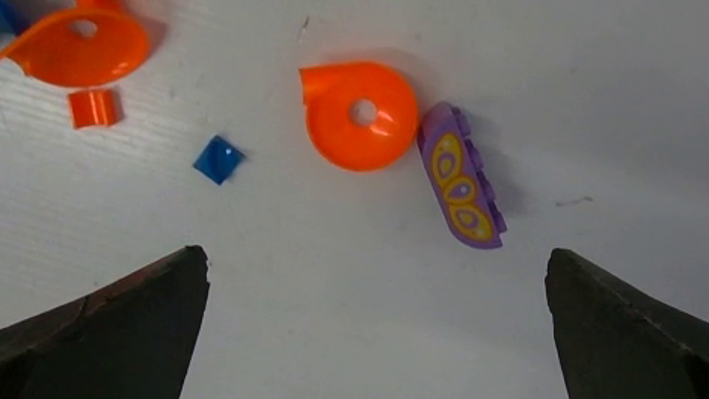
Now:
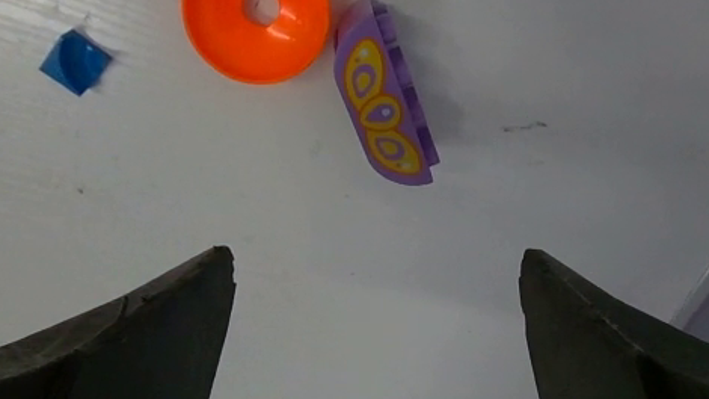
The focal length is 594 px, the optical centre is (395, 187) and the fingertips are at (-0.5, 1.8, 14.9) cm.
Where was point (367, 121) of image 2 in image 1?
[449, 197]
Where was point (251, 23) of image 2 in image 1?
[354, 125]
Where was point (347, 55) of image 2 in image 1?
[433, 145]
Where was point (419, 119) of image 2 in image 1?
[490, 195]
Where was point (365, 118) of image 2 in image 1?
[447, 194]
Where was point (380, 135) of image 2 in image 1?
[459, 208]
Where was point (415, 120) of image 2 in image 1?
[487, 195]
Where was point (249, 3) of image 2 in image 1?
[353, 110]
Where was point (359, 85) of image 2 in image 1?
[443, 168]
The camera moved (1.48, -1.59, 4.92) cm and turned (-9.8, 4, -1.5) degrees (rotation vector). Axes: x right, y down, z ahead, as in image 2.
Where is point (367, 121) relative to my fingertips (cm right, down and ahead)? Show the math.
Same point in image 1: (449, 197)
Lens distortion: small
Corrected for the turn = (449, 197) rotated by (9.8, -4, 1.5) degrees = (409, 96)
Disparity in x = 409 - 367 = 42 px
Pixels from centre = 409 - 395 = 14 px
Depth = (focal length * move right - pixels from centre * move ahead) / disparity = (594 * 1.48 - 14 * 4.92) / 42 = (879.12 - 68.88) / 42 = 810.24 / 42 = 19.3 cm
Right of the camera = (x - centre x) * depth / focal length = (367 - 395) * 19.3 / 594 = -0.9 cm
Down from the camera = (y - centre y) * depth / focal length = (121 - 187) * 19.3 / 594 = -2.1 cm
From the fingertips = (right, down, depth) - fingertips = (-0.9, -2.1, 19.3) - (-0.5, 1.8, 14.9) = (-0.4, -3.9, 4.4) cm
If I closed now, would that point be between the fingertips? no
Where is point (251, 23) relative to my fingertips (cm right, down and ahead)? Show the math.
Same point in image 1: (354, 125)
Lens distortion: small
Corrected for the turn = (354, 125) rotated by (9.8, -4, 1.5) degrees = (313, 17)
Disparity in x = 313 - 251 = 62 px
Pixels from centre = 313 - 395 = -82 px
Depth = (focal length * move right - pixels from centre * move ahead) / disparity = (594 * 1.48 - (-82) * 4.92) / 62 = (879.12 - (-403.44)) / 62 = 1282.56 / 62 = 20.7 cm
Right of the camera = (x - centre x) * depth / focal length = (251 - 395) * 20.7 / 594 = -5.0 cm
Down from the camera = (y - centre y) * depth / focal length = (23 - 187) * 20.7 / 594 = -5.7 cm
From the fingertips = (right, down, depth) - fingertips = (-5.0, -5.7, 20.7) - (-0.5, 1.8, 14.9) = (-4.5, -7.5, 5.8) cm
If I closed now, would that point be between the fingertips? no
